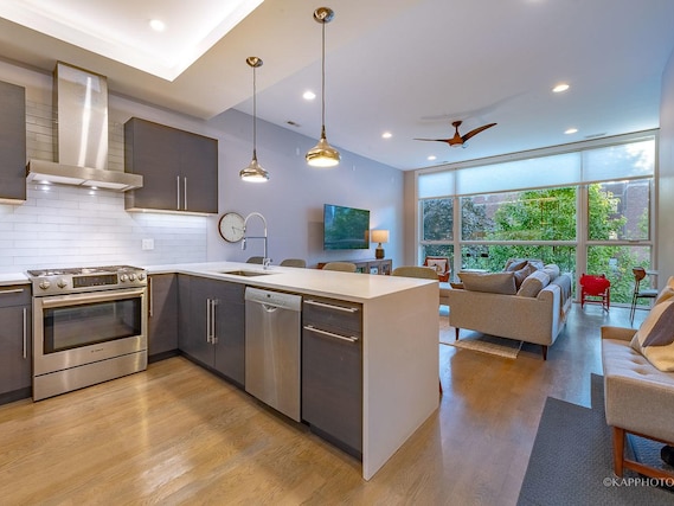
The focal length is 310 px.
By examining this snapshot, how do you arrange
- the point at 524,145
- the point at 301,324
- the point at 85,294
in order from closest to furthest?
the point at 301,324, the point at 85,294, the point at 524,145

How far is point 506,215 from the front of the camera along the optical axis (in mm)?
7056

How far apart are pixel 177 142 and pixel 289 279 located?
86.8 inches

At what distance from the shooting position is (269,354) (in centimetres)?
211

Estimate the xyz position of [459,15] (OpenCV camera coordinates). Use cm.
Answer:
(100, -196, 263)

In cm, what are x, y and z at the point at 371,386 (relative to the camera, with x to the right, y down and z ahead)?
(17, 69, 161)

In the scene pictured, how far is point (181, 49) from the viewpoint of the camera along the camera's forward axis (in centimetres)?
289

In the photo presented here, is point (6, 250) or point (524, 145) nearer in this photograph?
point (6, 250)

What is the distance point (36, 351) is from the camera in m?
2.22

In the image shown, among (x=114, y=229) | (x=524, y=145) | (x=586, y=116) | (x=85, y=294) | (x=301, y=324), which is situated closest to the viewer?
(x=301, y=324)

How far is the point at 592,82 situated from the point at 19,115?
19.1 feet

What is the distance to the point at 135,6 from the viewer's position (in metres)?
2.32

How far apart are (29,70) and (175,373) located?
305 cm

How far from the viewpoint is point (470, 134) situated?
4.54 metres

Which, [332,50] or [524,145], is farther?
[524,145]

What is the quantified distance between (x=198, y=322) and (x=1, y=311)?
1.34m

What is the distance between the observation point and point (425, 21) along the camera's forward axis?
268 cm

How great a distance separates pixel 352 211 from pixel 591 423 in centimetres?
477

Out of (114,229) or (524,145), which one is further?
(524,145)

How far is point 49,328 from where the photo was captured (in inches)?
89.9

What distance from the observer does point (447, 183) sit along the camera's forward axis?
7.85 meters

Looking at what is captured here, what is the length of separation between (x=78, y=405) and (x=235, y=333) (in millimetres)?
1222

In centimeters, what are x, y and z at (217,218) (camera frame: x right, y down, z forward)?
(-162, -46, 410)
